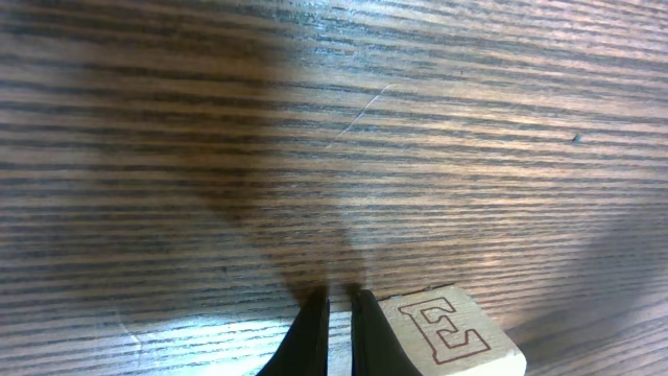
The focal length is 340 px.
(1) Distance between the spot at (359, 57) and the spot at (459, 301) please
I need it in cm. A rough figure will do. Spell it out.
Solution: seven centimetres
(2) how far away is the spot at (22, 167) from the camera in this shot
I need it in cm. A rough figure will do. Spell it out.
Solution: six centimetres
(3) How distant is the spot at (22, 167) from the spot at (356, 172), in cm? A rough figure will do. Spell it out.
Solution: seven centimetres
